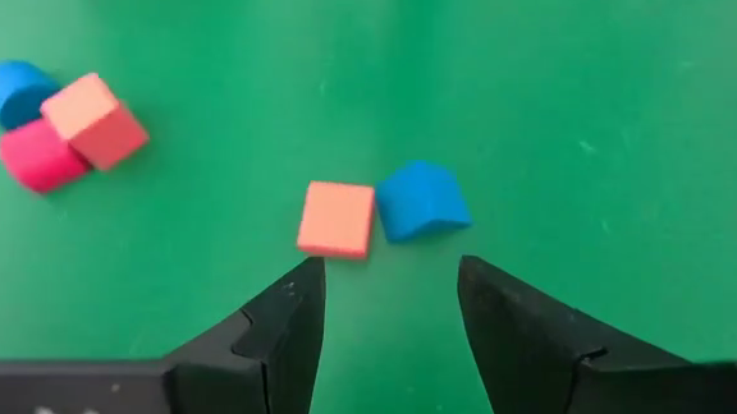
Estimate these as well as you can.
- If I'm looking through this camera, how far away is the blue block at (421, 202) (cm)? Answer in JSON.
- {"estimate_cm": 17.9}
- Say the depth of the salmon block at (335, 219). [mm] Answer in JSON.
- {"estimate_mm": 181}
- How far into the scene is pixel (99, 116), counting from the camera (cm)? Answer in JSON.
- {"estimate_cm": 19.3}
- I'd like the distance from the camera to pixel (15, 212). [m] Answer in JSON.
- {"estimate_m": 0.213}
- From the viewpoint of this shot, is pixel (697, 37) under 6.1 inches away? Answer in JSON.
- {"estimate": false}
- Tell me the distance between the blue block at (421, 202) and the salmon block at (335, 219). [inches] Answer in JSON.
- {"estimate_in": 1.5}
